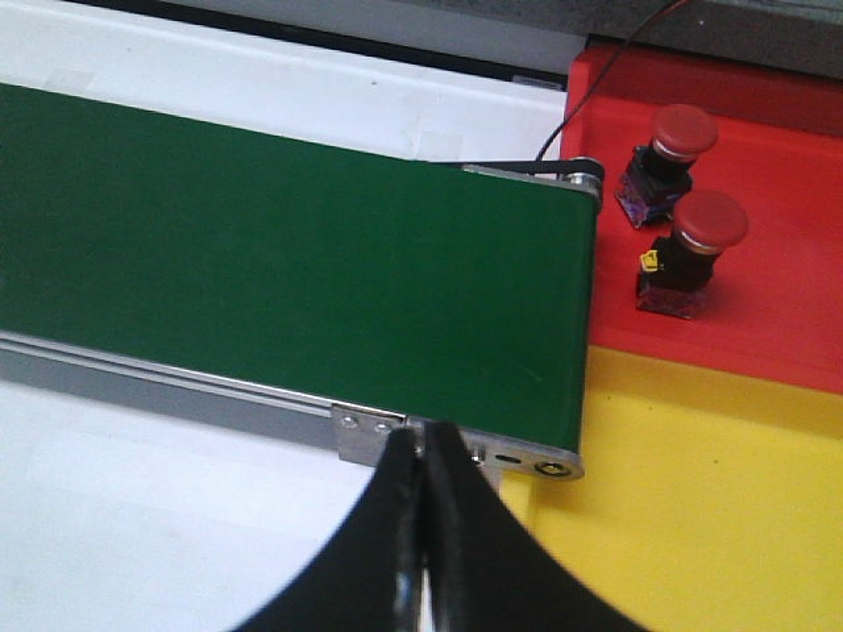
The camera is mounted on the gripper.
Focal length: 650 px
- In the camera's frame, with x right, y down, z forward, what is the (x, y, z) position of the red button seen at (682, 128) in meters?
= (0.153, -0.099, 0.376)
